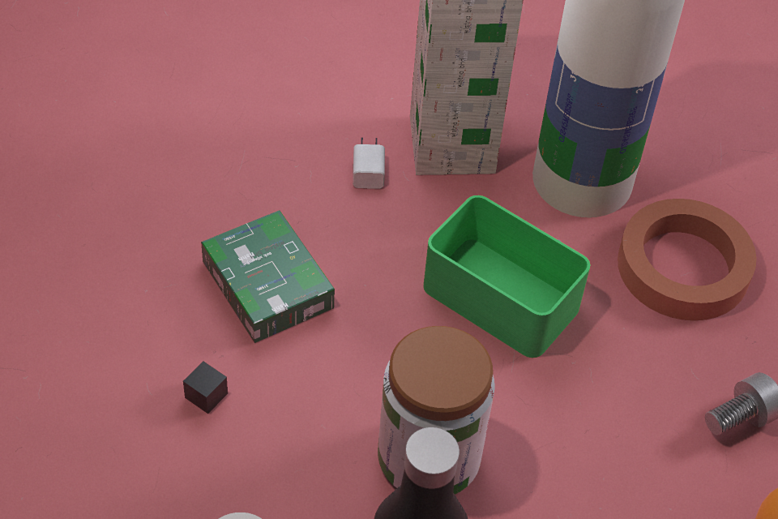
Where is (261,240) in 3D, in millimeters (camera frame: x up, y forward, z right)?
(15, 1155, -103)

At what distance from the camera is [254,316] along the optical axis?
1107 millimetres

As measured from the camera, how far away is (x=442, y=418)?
95.9 centimetres

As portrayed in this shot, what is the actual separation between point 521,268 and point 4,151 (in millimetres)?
458

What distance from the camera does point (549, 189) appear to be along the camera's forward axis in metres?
1.22

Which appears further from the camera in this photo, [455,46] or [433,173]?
[433,173]

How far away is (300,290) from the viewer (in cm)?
112.5

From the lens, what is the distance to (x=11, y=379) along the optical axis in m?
1.09

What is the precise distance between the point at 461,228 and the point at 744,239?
23.6 centimetres

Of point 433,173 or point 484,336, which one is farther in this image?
point 433,173

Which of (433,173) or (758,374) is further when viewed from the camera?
(433,173)

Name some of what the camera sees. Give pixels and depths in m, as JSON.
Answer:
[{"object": "jar", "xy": [438, 396], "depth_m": 0.958}, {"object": "bolt", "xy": [746, 405], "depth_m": 1.079}]

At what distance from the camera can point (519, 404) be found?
3.615 ft

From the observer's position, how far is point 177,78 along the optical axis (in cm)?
130.3

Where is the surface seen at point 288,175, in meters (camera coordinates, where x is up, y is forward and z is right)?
(0.073, 1.236, -0.087)

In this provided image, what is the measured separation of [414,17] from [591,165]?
0.29 metres

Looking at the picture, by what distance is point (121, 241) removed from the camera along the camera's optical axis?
1.18 meters

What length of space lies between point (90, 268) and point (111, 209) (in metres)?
0.06
